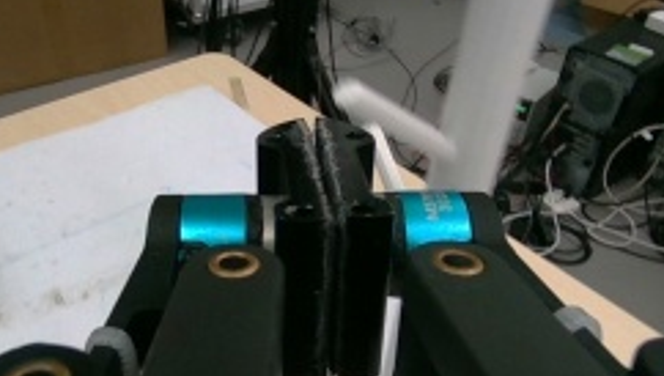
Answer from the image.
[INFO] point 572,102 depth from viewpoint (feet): 4.9
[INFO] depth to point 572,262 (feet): 4.6
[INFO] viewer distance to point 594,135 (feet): 4.9
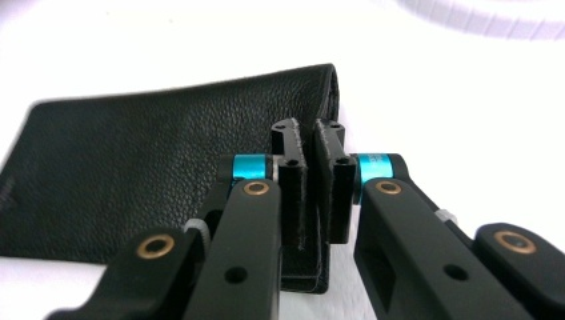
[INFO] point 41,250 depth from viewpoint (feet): 0.5
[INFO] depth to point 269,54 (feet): 0.6
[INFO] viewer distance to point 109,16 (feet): 0.8
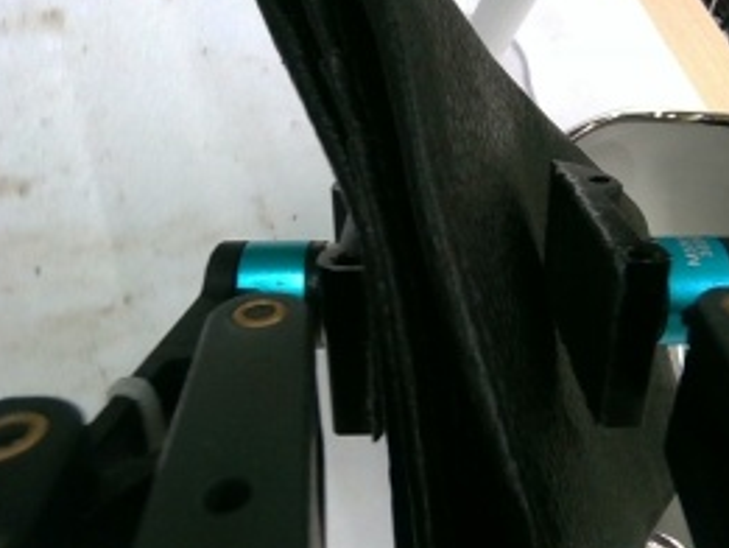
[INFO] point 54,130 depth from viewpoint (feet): 0.8
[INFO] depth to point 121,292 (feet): 0.7
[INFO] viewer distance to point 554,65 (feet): 1.0
